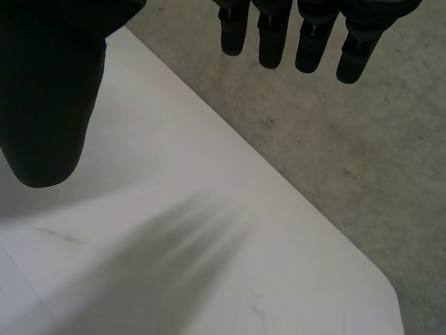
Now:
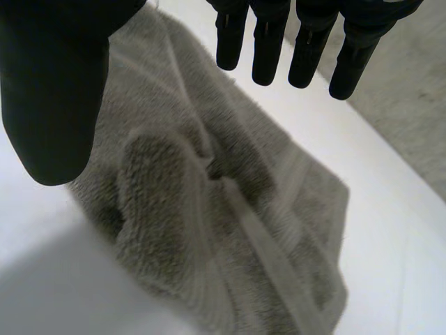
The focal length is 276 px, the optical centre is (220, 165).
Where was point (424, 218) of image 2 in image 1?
[361, 293]
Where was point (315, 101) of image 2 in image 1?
[251, 180]
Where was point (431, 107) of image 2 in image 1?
[355, 183]
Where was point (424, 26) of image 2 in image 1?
[338, 116]
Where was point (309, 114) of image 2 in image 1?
[244, 194]
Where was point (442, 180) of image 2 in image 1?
[375, 250]
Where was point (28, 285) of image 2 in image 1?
out of view
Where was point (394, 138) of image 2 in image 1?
[329, 211]
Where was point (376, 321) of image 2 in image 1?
out of view
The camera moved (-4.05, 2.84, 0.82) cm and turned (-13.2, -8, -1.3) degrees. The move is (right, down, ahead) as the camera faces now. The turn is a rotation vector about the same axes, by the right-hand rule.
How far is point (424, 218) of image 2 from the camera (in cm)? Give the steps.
Same point in image 1: (361, 293)
Lens distortion: small
Without the rotation = (361, 293) rotated by (13.2, 8, 1.3) degrees = (397, 233)
Shift in x = 397 - 424 = -27 px
Pixels from centre = 397 - 220 = 177 px
Depth = (focal length * move right - pixels from centre * move ahead) / shift = (276 * (-4.05) - 177 * 0.82) / (-27) = (-1117.8 - 145.14) / (-27) = -1262.94 / (-27) = 46.8 cm
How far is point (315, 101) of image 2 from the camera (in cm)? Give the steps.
Same point in image 1: (251, 180)
Lens distortion: small
Without the rotation = (251, 180) rotated by (13.2, 8, 1.3) degrees = (292, 117)
Shift in x = 292 - 315 = -23 px
Pixels from centre = 292 - 220 = 72 px
Depth = (focal length * move right - pixels from centre * move ahead) / shift = (276 * (-4.05) - 72 * 0.82) / (-23) = (-1117.8 - 59.04) / (-23) = -1176.84 / (-23) = 51.2 cm
